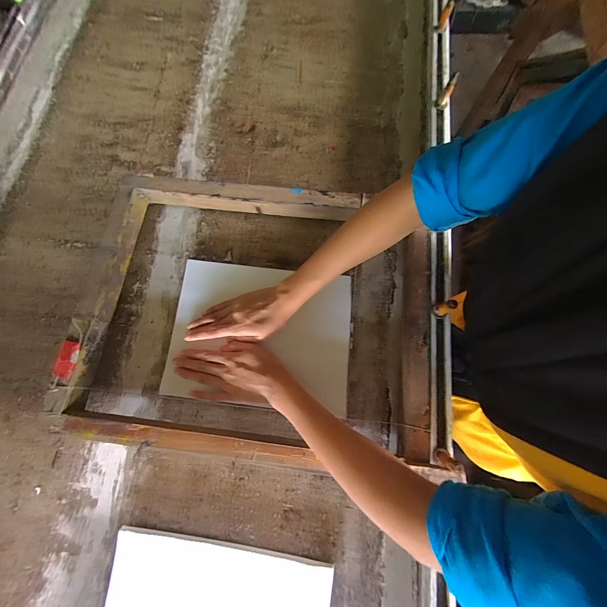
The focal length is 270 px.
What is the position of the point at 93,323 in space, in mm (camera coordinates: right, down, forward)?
(-307, 29, 396)

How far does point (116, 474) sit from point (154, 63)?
78.0 centimetres

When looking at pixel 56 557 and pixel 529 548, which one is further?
pixel 56 557

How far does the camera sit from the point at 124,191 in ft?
1.453

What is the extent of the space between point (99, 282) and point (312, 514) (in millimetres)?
450

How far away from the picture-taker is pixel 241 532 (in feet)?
1.179

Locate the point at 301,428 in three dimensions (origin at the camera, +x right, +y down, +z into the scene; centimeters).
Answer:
(-0.2, 14.0, 30.5)

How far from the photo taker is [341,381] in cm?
39.6

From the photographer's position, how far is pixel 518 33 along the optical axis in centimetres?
100.9

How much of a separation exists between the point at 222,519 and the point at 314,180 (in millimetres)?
545

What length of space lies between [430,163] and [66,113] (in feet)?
2.334

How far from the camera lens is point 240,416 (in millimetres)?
398

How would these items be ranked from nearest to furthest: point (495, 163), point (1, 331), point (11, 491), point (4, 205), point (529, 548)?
1. point (529, 548)
2. point (495, 163)
3. point (11, 491)
4. point (1, 331)
5. point (4, 205)

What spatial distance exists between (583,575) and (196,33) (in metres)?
0.951

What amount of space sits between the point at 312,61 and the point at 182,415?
721 millimetres

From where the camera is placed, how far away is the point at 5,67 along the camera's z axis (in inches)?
22.10

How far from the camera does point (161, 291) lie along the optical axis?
451mm

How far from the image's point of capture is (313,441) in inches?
11.45

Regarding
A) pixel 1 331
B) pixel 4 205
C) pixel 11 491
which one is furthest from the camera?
pixel 4 205

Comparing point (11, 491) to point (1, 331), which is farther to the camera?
point (1, 331)

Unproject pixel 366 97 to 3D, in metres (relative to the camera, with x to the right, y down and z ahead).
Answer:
(0.124, -0.405, 0.535)

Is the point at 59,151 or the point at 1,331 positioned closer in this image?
the point at 1,331

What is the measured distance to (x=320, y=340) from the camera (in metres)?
0.413
